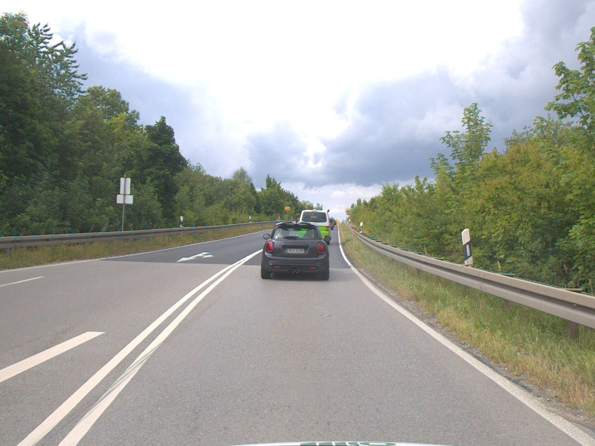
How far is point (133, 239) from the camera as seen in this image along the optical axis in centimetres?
2536

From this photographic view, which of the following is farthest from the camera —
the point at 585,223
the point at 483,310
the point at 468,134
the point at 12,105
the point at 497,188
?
the point at 12,105

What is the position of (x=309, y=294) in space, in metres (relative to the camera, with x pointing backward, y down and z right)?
(-12.22, 1.39, 0.26)

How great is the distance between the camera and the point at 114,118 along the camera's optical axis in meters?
45.1

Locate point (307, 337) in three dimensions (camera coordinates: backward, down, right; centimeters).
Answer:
(-789, 143, 13)

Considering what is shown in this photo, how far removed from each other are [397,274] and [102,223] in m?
15.1

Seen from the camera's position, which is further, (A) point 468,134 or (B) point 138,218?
(B) point 138,218

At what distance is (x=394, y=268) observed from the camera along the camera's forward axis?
16828 mm

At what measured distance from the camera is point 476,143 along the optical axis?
1935 cm

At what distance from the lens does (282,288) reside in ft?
43.3

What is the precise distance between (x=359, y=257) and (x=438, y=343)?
52.1ft

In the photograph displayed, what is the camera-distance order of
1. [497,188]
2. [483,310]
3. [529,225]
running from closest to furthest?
1. [483,310]
2. [529,225]
3. [497,188]

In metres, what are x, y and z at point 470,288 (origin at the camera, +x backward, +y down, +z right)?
(-10.45, 1.10, 3.04)

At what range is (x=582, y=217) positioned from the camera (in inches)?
437

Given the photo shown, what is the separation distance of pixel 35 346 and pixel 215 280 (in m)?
7.36

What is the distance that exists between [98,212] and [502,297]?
20.6 metres

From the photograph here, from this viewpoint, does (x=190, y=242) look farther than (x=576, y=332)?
Yes

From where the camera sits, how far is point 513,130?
80.0 ft

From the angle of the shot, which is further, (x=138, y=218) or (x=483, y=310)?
(x=138, y=218)

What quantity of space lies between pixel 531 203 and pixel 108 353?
8.31m

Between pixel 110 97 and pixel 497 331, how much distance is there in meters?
44.5

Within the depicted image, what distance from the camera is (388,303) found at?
11.0 metres

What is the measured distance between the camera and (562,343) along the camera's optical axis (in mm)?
6556
